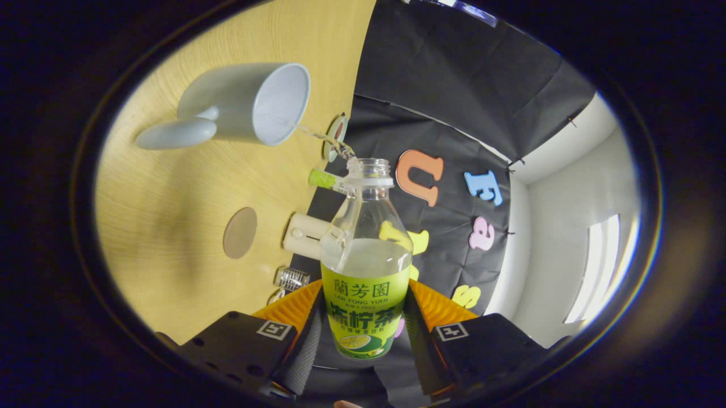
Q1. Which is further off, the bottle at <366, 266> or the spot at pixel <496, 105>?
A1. the spot at pixel <496, 105>

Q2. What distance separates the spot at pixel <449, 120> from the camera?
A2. 102.0 centimetres

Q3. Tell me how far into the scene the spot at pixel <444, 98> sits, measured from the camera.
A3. 85.4 centimetres

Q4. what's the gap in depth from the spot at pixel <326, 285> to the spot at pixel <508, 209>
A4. 104.5 centimetres

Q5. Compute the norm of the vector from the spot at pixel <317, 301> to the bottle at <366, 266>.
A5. 4.8 centimetres

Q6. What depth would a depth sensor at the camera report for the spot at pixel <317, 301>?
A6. 10.3 centimetres

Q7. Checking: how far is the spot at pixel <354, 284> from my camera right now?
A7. 9.4 centimetres

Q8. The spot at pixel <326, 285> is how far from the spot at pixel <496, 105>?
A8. 135.5 centimetres

